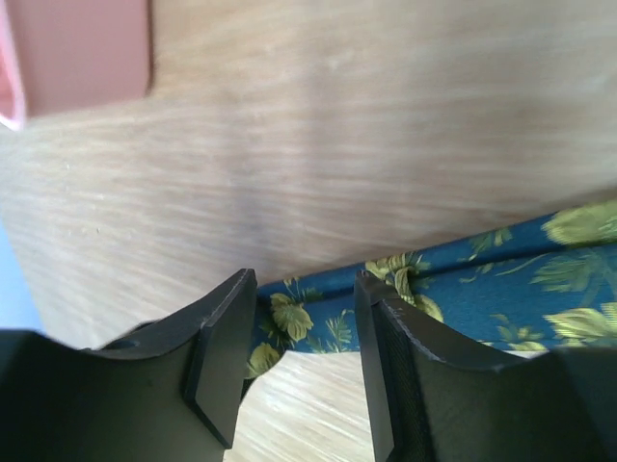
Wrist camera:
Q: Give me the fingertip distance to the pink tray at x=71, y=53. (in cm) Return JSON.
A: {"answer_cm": 17.5}
